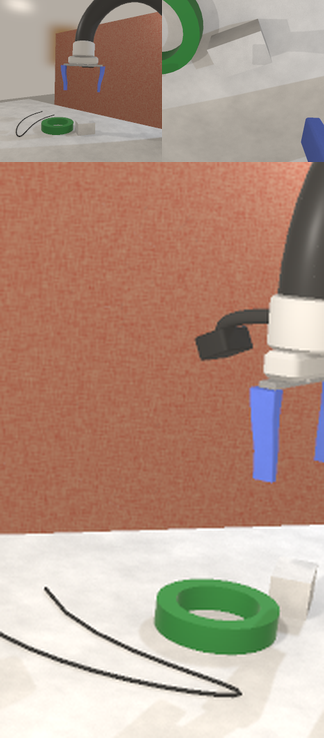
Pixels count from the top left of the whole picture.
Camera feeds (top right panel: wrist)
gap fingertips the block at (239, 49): 10.1 centimeters
